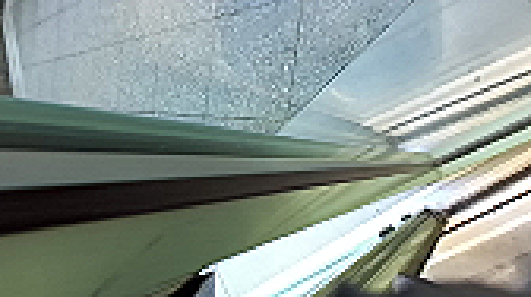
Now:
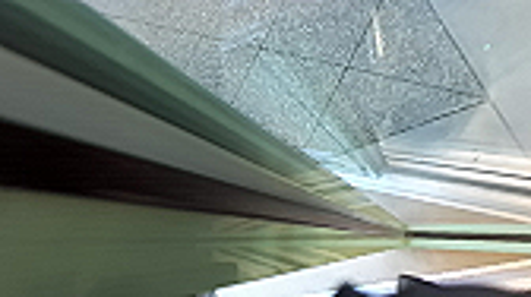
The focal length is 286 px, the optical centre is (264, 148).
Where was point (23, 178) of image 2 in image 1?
on the gripper
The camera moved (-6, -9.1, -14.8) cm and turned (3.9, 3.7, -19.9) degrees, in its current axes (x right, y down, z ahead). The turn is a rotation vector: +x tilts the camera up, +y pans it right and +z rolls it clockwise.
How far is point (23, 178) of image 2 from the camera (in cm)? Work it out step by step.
Match in image 1: it moves with the camera, so can't triangulate
Estimated depth ≈ 9.4 cm
